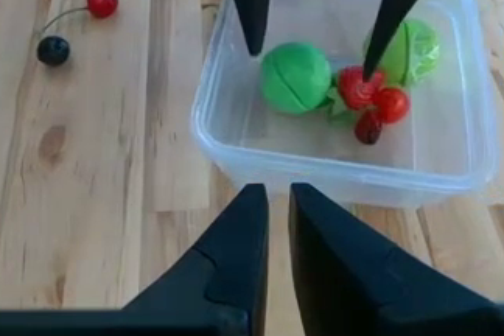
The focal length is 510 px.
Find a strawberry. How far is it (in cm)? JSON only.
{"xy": [358, 91], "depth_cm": 36.2}
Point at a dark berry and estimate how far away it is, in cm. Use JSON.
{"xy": [55, 47], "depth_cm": 39.9}
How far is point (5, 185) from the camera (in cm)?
34.2
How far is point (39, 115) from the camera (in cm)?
37.6
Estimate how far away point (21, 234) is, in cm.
32.1
